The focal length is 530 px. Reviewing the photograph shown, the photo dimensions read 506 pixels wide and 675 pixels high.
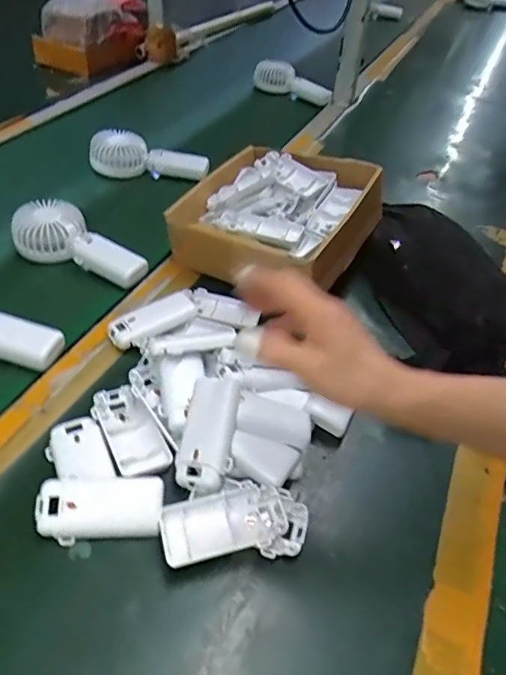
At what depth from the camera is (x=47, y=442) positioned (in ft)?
1.50

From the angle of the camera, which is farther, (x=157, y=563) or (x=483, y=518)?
(x=483, y=518)

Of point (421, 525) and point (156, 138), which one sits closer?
point (421, 525)

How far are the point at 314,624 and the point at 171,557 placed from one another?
115 mm

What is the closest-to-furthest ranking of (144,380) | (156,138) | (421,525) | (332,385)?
1. (332,385)
2. (421,525)
3. (144,380)
4. (156,138)

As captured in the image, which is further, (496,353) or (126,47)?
(126,47)

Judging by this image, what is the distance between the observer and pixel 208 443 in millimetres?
434

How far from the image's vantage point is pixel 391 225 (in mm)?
676

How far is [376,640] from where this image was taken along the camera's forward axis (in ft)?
1.25

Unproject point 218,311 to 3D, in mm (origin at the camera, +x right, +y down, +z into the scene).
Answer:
(-39, -29, 596)

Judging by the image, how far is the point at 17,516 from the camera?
0.40 meters

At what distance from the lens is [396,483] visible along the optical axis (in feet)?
1.52

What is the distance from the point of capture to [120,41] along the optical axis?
1.26 metres

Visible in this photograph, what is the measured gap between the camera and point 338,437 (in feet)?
1.61

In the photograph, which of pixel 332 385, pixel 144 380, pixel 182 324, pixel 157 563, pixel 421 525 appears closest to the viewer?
pixel 332 385

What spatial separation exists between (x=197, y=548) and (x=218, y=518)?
2.8cm

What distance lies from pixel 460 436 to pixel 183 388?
24.1cm

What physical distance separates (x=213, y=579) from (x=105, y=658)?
0.09 metres

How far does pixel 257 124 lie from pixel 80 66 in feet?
1.48

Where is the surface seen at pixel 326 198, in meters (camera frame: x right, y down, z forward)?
(0.095, -0.179, 0.681)

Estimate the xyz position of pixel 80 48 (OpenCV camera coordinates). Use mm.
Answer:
(-396, -664, 1212)

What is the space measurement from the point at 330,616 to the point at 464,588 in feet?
0.35

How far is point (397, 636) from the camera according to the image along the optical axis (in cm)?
38.5
